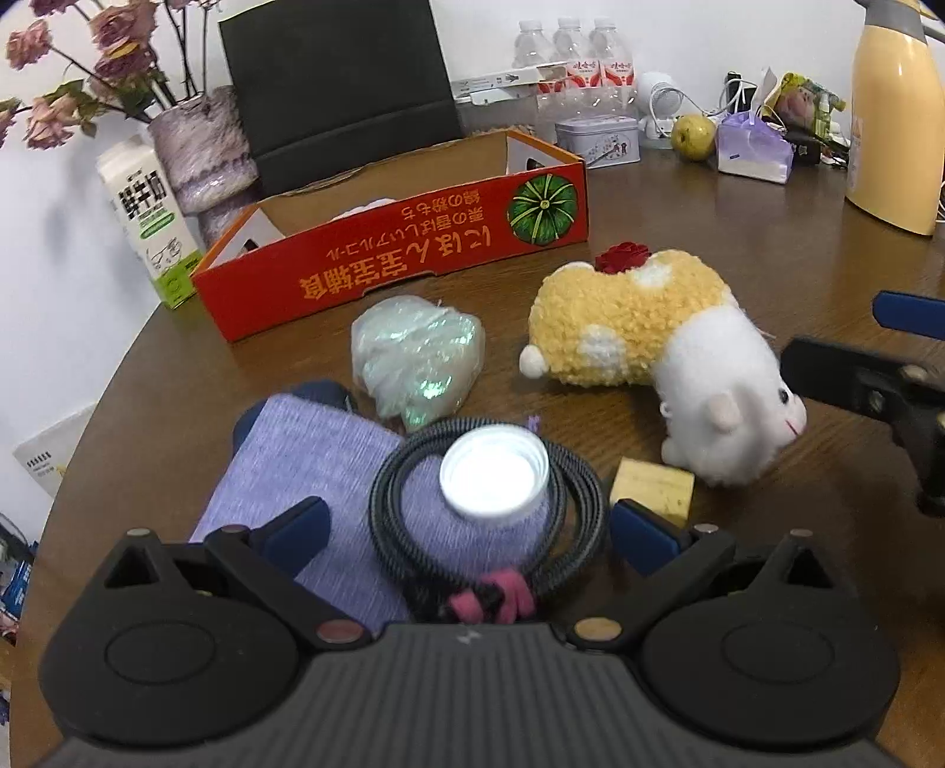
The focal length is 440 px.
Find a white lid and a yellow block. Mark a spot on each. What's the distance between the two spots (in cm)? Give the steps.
White lid: pixel (494, 473), depth ≈ 16.1 cm
Yellow block: pixel (664, 489), depth ≈ 15.4 cm
Offset in the image plane ≈ 6.6 cm
Depth offset = 16.1 − 15.4 = 0.7 cm
Total distance = √(offset in the image plane² + depth offset²) = √(6.6² + 0.7²) = 6.6 cm
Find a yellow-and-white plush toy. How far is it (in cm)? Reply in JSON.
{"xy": [664, 324], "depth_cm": 17.5}
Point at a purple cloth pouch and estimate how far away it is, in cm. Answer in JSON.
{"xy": [303, 449], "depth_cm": 17.8}
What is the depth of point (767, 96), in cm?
40.7
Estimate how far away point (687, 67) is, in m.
0.55
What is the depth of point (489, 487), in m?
0.16
